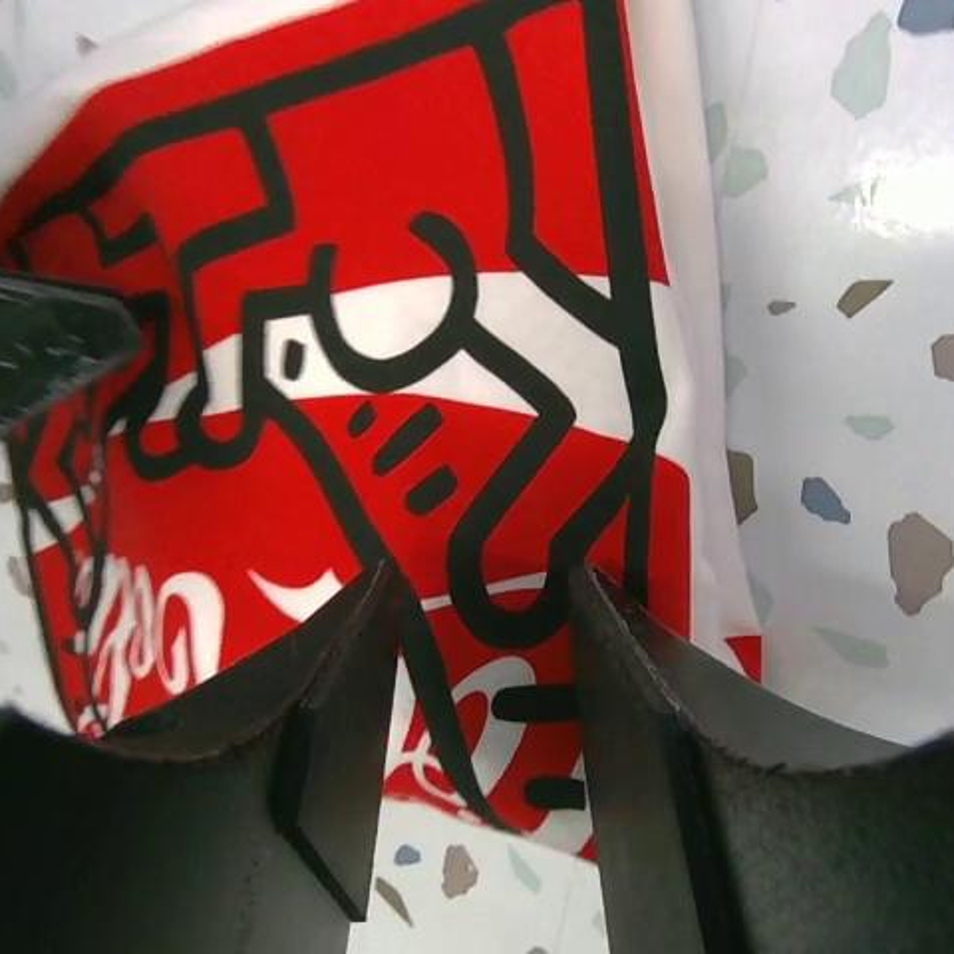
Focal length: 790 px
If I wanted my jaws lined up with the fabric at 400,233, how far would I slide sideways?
17mm to the left, approximately.
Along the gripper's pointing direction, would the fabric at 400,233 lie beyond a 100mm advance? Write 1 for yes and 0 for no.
0
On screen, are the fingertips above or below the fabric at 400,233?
In the camera image, the fingertips are below the fabric at 400,233.
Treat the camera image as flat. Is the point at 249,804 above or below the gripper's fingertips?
The point at 249,804 appears below the gripper's fingertips in the camera image.
